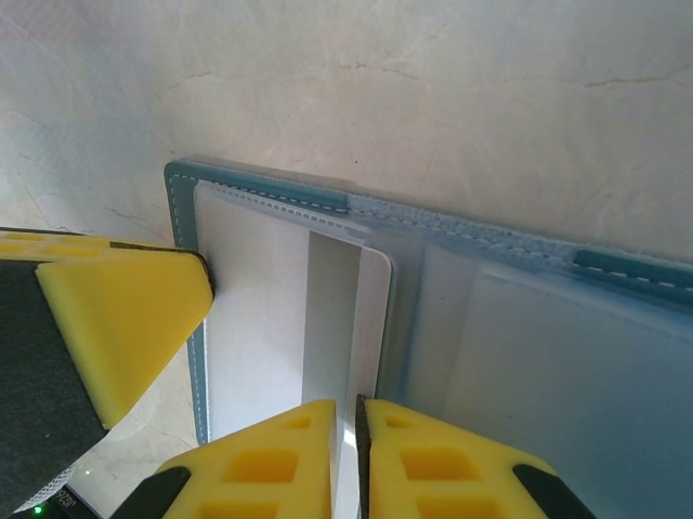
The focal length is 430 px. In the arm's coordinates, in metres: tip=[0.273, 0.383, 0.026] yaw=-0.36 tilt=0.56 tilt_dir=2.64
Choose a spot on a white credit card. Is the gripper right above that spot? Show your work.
White credit card: at (265, 293)
Going straight down, the gripper lands at: (358, 408)
Offset right in the picture ≈ -0.027 m
Offset up in the picture ≈ 0.022 m
Picture right, in the arm's axes = (cos(yaw), sin(yaw)) = (cos(-0.36), sin(-0.36)) = (0.936, -0.352)
Picture up, in the arm's axes = (-sin(yaw), cos(yaw)) = (0.352, 0.936)
Move = offset right * picture right + offset up * picture up = -0.027 * (0.936, -0.352) + 0.022 * (0.352, 0.936) = (-0.018, 0.030) m
Target = tip + move = (0.273, 0.383) + (-0.018, 0.030) = (0.255, 0.413) m
Distance to move = sqrt((-0.018)^2 + 0.030^2) = 0.035 m
Lined up (within 0.02 m)? 0.035 >= 0.02, so no
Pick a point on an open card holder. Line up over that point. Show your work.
Open card holder: at (271, 186)
Going straight down, the gripper lands at: (358, 408)
Offset right in the picture ≈ -0.027 m
Offset up in the picture ≈ 0.046 m
Picture right, in the arm's axes = (cos(yaw), sin(yaw)) = (cos(-0.36), sin(-0.36)) = (0.936, -0.352)
Picture up, in the arm's axes = (-sin(yaw), cos(yaw)) = (0.352, 0.936)
Move = offset right * picture right + offset up * picture up = -0.027 * (0.936, -0.352) + 0.046 * (0.352, 0.936) = (-0.009, 0.053) m
Target = tip + move = (0.273, 0.383) + (-0.009, 0.053) = (0.264, 0.436) m
Distance to move = sqrt((-0.009)^2 + 0.053^2) = 0.054 m
Lined up to begin with (within 0.02 m)? 0.054 >= 0.02, so no
